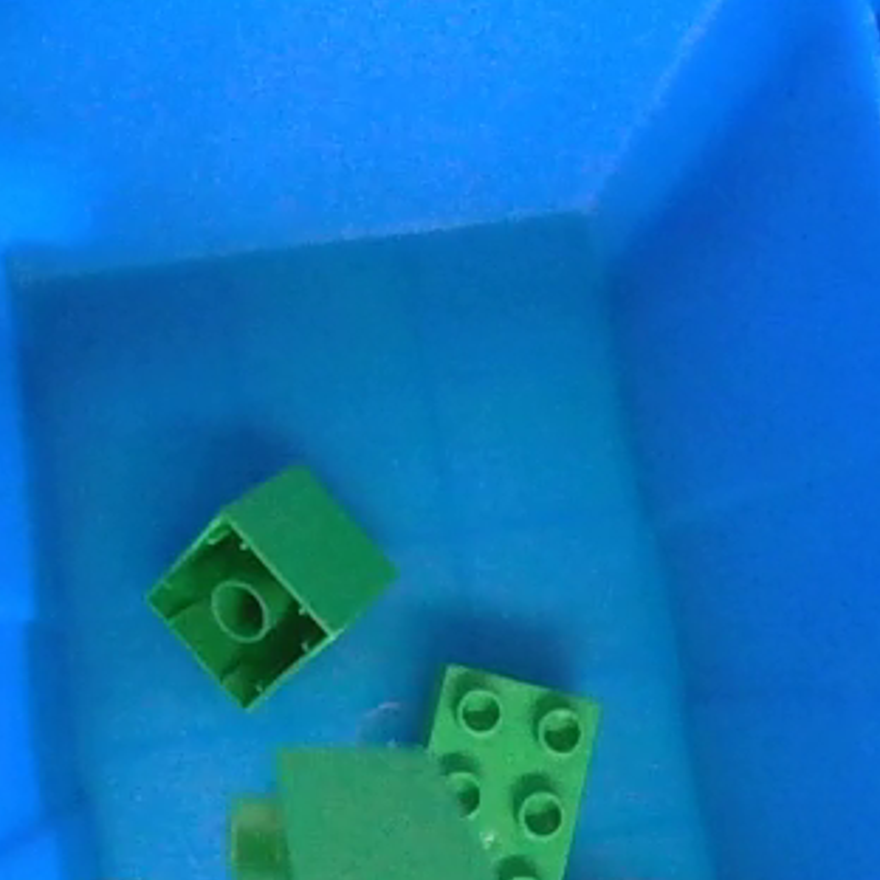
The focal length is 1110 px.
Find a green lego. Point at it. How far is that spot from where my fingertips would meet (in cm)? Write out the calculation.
Where the fingertips would meet: at (368, 873), depth ≈ 9.5 cm
Green lego: at (283, 568), depth ≈ 20.6 cm
Ahead = object depth − fingertip depth = 20.6 − 9.5 = 11.1 cm
Right of the fingertips ≈ -1.4 cm
Down from the fingertips ≈ -2.2 cm
Total distance = √(ahead² + right² + down²) = √(11.1² + (-1.4)² + (-2.2)²) = 11.4 cm
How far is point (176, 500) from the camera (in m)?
0.235
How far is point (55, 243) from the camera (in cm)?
21.9
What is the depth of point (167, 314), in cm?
24.0
